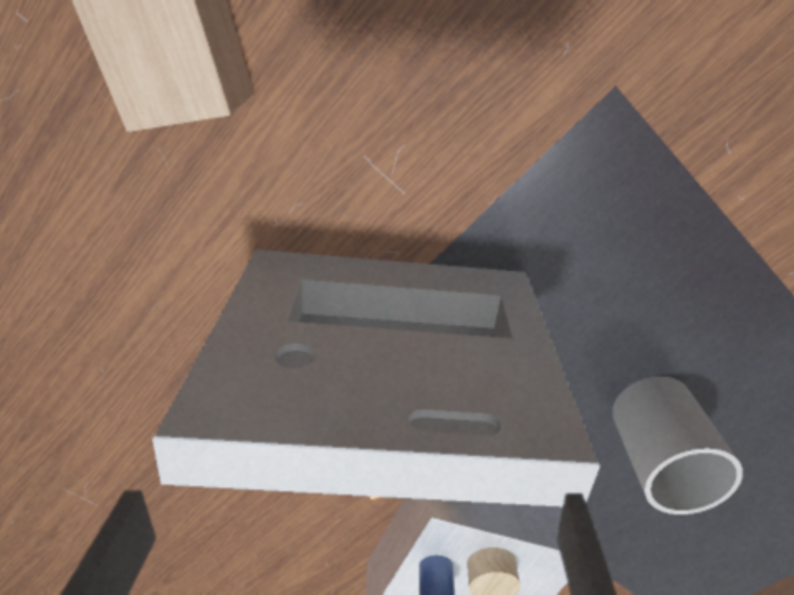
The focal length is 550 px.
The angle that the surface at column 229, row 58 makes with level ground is 90 deg.
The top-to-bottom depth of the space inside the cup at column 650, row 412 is 6.4 cm.
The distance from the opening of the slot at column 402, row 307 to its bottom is 2.1 cm.
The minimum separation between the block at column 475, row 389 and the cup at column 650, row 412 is 10.2 cm.
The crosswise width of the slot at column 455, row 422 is 1.2 cm.
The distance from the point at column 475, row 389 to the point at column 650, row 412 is 17.1 cm.
